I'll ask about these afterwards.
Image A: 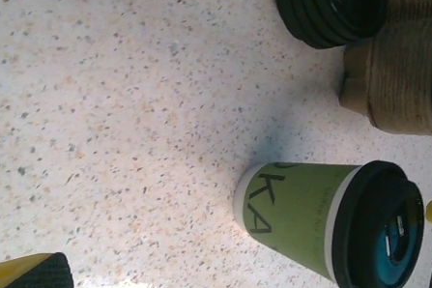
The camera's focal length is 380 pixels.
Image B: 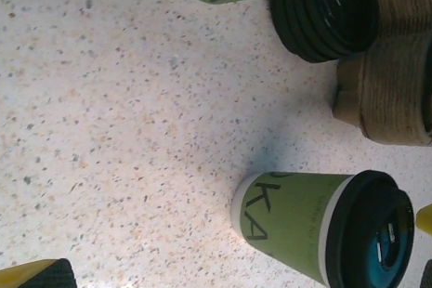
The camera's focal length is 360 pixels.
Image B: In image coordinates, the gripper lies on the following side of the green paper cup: left.
